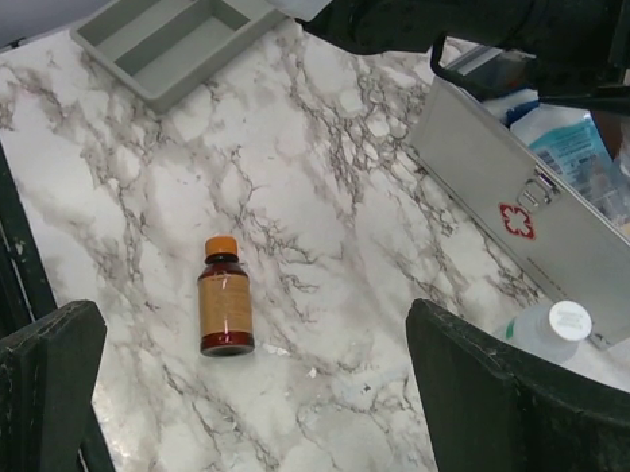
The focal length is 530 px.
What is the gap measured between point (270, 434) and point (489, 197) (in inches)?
10.88

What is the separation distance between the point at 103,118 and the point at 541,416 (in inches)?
22.03

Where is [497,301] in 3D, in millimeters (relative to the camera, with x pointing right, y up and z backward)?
(161, -59, -483)

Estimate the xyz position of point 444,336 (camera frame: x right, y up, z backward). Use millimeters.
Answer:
(28, -22, -118)

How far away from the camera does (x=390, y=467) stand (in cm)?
41.8

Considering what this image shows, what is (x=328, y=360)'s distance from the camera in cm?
45.1

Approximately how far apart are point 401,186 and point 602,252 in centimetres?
18.9

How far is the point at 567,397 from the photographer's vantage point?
0.260ft

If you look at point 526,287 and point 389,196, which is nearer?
point 526,287

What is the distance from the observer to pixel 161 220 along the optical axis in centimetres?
50.0

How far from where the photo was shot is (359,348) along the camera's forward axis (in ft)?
1.501

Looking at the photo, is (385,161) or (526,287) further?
(385,161)

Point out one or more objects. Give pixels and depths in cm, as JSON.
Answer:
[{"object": "brown bottle", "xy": [225, 302], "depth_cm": 42.3}]

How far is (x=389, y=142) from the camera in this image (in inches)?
21.72

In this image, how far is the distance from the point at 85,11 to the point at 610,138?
61.1cm

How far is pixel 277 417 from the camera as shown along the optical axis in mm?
429

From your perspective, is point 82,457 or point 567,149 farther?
point 567,149

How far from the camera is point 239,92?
571mm
